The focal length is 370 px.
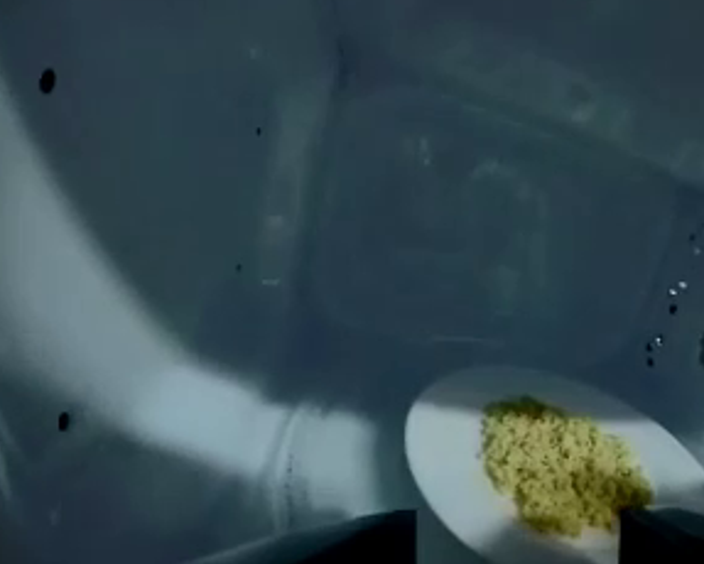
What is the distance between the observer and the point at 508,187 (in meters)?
0.229

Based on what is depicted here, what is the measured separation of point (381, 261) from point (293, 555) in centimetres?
20.2

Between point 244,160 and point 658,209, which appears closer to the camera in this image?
point 244,160

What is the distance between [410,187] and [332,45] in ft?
0.305

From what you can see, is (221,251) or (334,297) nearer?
(221,251)

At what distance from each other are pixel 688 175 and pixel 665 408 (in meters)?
0.178

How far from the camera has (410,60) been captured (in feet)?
0.627

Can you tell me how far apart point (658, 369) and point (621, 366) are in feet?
0.125

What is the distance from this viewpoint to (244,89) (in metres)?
0.144

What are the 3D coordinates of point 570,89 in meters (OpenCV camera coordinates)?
(0.105, -0.108, 0.165)

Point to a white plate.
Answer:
(464,454)

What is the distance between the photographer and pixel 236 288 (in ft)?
0.610

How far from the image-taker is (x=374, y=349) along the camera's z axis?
0.251 metres

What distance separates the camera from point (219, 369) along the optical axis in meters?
0.168

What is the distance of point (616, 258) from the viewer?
9.23 inches

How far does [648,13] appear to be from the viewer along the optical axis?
0.295 feet

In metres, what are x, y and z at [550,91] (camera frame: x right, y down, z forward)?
(0.098, -0.109, 0.174)

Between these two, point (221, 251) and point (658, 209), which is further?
point (658, 209)
